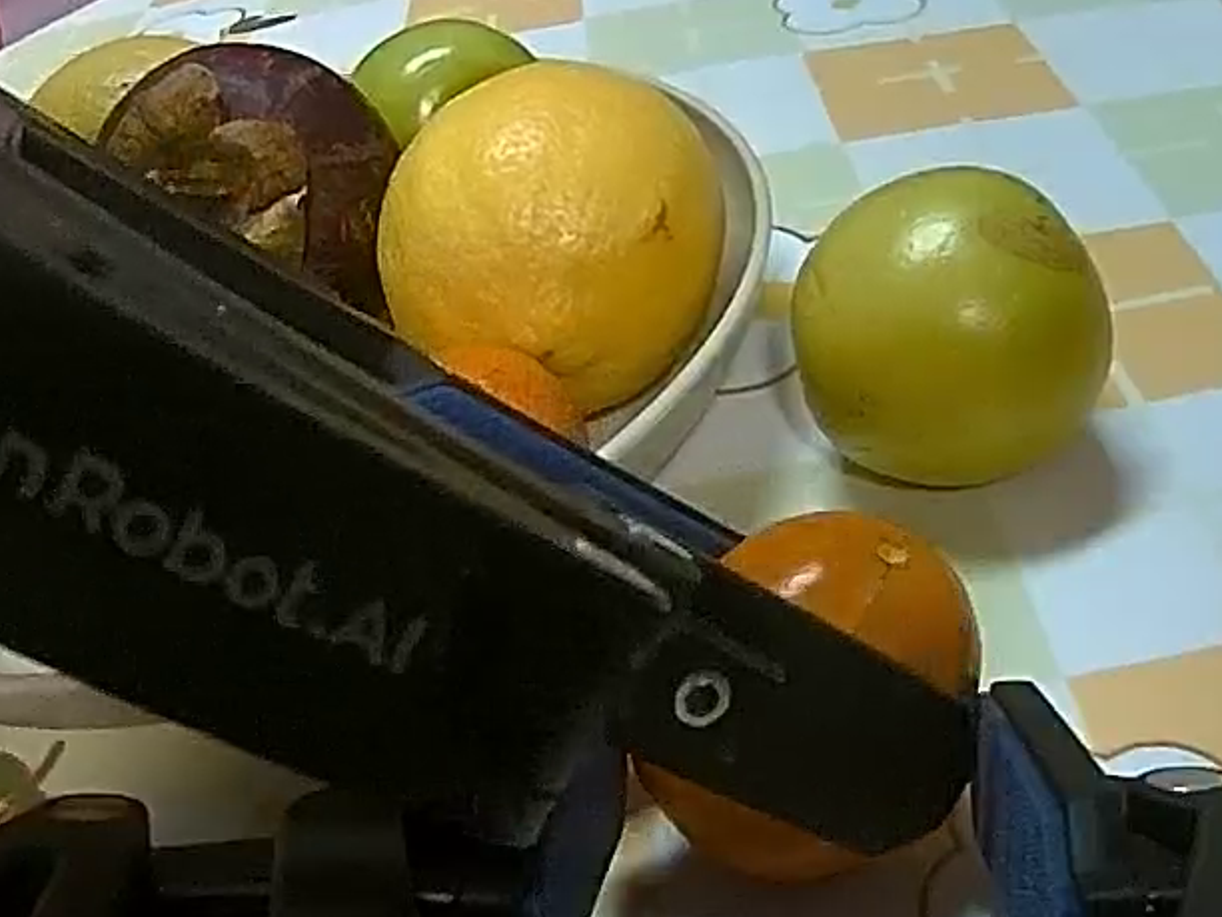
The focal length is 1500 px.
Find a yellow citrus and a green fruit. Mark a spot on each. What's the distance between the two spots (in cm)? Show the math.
Yellow citrus: at (550, 218), depth ≈ 21.8 cm
Green fruit: at (949, 318), depth ≈ 20.2 cm
Difference across the image ≈ 5.9 cm
Depth difference = 21.8 - 20.2 = 1.6 cm
Total distance = √(difference across the image² + depth difference²) = √(5.9² + 1.6²) = 6.1 cm
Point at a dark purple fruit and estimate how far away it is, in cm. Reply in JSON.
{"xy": [260, 136], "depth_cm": 22.9}
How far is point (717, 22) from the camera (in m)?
0.40
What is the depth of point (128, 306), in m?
0.07
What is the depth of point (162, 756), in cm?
19.6
